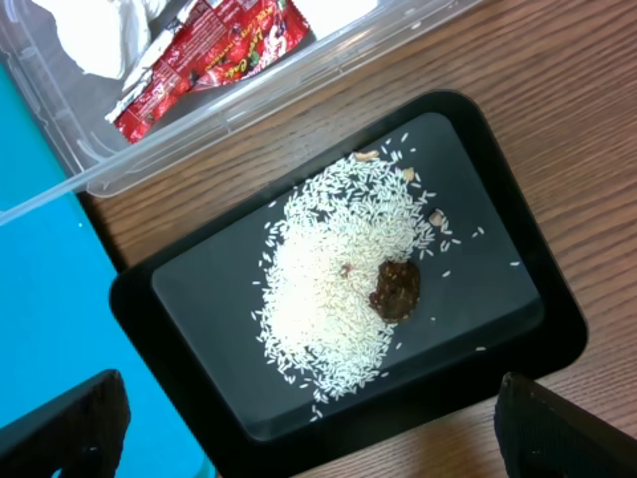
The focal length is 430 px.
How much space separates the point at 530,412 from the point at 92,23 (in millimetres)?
293

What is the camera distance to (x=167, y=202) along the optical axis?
0.317 metres

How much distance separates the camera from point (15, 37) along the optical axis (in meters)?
0.297

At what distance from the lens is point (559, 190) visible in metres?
0.280

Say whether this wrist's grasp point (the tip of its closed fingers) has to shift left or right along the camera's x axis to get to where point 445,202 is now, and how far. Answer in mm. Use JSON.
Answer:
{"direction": "right", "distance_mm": 87}

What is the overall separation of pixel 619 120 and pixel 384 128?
0.143 metres

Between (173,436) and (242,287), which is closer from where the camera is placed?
(242,287)

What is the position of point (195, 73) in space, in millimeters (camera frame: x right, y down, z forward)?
(-77, -103, 266)

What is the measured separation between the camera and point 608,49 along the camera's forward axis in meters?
0.259

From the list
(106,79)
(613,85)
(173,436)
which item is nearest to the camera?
(613,85)

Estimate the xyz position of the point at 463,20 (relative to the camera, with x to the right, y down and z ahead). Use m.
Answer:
(0.089, -0.134, 0.265)

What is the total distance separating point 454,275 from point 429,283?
1.8cm

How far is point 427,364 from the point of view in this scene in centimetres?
31.7

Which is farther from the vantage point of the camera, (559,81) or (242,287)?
(242,287)

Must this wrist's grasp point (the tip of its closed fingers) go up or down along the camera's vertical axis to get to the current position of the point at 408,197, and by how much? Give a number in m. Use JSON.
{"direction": "up", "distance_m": 0.063}

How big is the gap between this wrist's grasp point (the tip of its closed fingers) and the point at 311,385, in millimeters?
251

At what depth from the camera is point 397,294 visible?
0.289 meters

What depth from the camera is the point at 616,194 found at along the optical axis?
276mm

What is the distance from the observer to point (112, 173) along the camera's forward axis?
0.309m

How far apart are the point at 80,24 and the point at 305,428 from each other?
0.323 metres

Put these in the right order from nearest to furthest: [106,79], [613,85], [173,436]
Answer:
[613,85] → [106,79] → [173,436]

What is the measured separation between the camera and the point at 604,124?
268 mm

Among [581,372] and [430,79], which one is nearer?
[430,79]

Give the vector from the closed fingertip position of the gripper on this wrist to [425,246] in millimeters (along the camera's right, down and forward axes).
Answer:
(75, -29, 202)

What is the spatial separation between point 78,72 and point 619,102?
35.6 cm

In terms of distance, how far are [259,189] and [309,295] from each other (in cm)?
8.5

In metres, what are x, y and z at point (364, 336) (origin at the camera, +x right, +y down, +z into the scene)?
(0.034, 0.072, 0.318)
